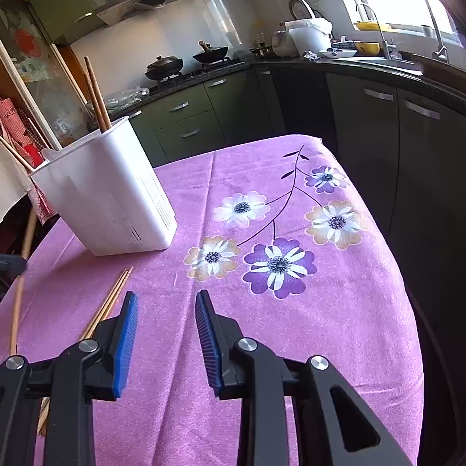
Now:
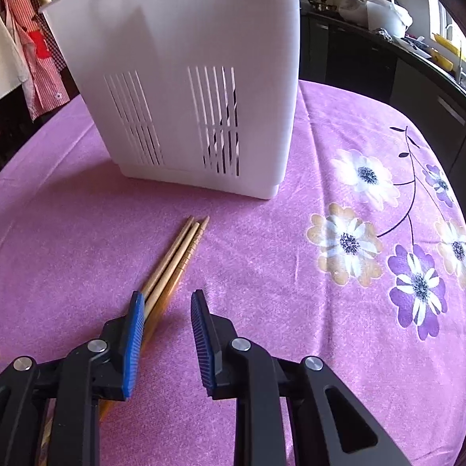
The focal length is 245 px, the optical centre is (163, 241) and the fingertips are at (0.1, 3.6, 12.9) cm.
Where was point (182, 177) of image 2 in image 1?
[120, 249]
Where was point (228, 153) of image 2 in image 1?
[130, 231]
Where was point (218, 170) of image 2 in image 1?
[132, 240]
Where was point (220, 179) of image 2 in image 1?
[135, 245]
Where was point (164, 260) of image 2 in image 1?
[109, 293]
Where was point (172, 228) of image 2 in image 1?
[116, 277]
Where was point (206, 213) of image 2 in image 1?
[132, 265]
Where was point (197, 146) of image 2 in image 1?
[117, 231]
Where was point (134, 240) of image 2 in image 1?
[98, 287]
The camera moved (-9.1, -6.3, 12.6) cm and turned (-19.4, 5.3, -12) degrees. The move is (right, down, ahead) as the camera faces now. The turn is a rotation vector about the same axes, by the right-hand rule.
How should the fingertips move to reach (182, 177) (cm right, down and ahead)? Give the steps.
In image 1: (120, 249)
Lens distortion: small
With the camera's turn undone = (120, 249) rotated by (19.4, -5.3, 12) degrees = (101, 151)
Disparity in x = 101 − 182 = -81 px
Pixels from centre = 101 − 163 = -62 px
Depth = (focal length × move right − pixels from centre × move ahead) / disparity = (245 × (-9.1) − (-62) × 12.6) / (-81) = (-2229.5 − (-781.2)) / (-81) = -1448.3 / (-81) = 17.9 cm
Right of the camera ≈ 1.5 cm
Down from the camera ≈ -4.8 cm
Offset = (right, down, depth) − fingertips = (1.5, -4.8, 17.9) − (0.1, 3.6, 12.9) = (1.4, -8.4, 5.0) cm
Between the fingers? no
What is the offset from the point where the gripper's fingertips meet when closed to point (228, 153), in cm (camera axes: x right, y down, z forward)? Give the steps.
In image 1: (130, 231)
Lens distortion: small
With the camera's turn undone = (130, 231) rotated by (19.4, -5.3, 12) degrees = (115, 133)
Disparity in x = 115 − 228 = -113 px
Pixels from centre = 115 − 163 = -48 px
Depth = (focal length × move right − pixels from centre × move ahead) / disparity = (245 × (-9.1) − (-48) × 12.6) / (-113) = (-2229.5 − (-604.8)) / (-113) = -1624.7 / (-113) = 14.4 cm
Right of the camera ≈ 4.1 cm
Down from the camera ≈ -5.5 cm
Offset = (right, down, depth) − fingertips = (4.1, -5.5, 14.4) − (0.1, 3.6, 12.9) = (4.0, -9.1, 1.5) cm
Between the fingers? no
